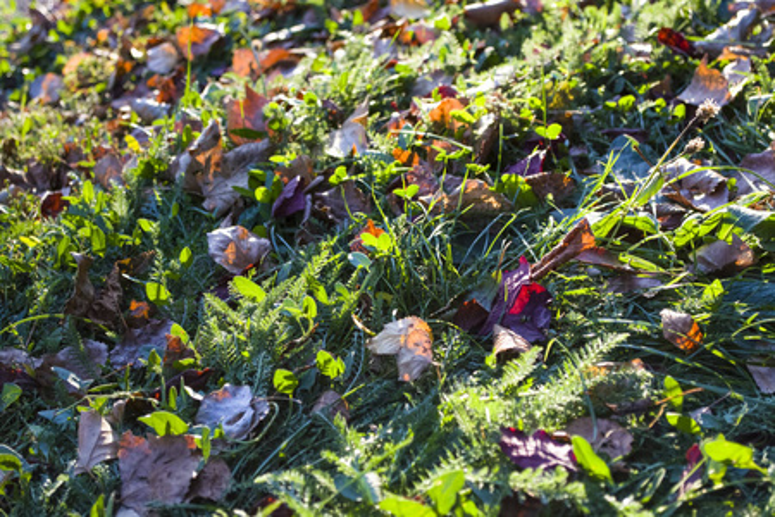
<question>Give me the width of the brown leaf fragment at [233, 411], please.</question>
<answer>4.1 centimeters</answer>
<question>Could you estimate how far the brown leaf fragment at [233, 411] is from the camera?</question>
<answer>76.0 centimeters</answer>
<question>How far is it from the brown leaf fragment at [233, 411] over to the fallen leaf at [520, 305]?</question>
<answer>24.3 centimeters</answer>
